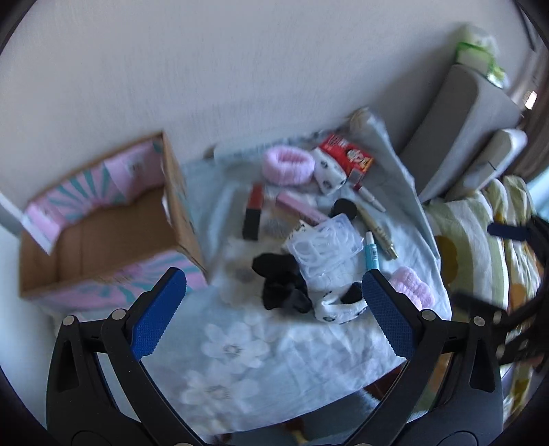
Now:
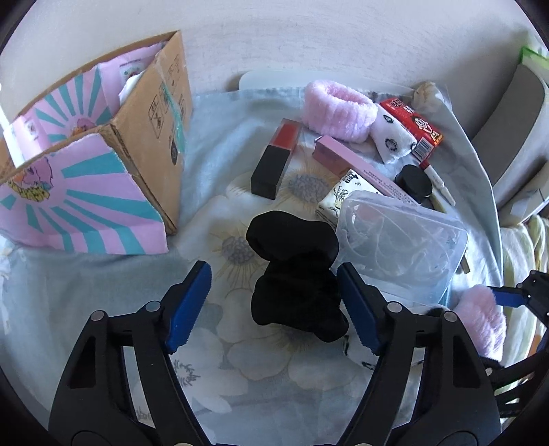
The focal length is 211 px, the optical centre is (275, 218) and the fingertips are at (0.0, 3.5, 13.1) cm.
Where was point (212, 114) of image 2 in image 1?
[200, 182]
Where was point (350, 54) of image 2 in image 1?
[291, 110]
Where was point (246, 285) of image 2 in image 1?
[253, 293]
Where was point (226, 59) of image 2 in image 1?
[200, 138]
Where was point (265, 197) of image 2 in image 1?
[251, 240]
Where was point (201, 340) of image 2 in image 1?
[238, 328]
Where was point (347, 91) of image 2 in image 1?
[291, 153]
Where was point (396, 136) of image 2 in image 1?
[330, 178]
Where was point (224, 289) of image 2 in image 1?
[242, 298]
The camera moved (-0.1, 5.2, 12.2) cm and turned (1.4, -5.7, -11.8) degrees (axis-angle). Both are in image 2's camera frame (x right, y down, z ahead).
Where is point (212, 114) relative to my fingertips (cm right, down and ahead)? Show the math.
Match in image 1: (200, 182)
Lens distortion: too large to triangulate
Depth by eye ≈ 22.8 cm
Right of the camera ≈ -7.6 cm
Down from the camera ≈ -12.8 cm
From the fingertips = (right, down, depth) − fingertips = (-7.6, -12.8, 22.8) − (0.0, 3.5, 13.1) = (-7.6, -16.3, 9.7) cm
If I closed now, would that point be between the fingertips? no
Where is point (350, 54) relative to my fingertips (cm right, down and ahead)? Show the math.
Match in image 1: (291, 110)
Lens distortion: too large to triangulate
Depth by eye ≈ 18.6 cm
Right of the camera ≈ 9.1 cm
Down from the camera ≈ -20.0 cm
From the fingertips = (right, down, depth) − fingertips = (9.1, -20.0, 18.6) − (0.0, 3.5, 13.1) = (9.1, -23.5, 5.5) cm
If I closed now, would that point be between the fingertips? no
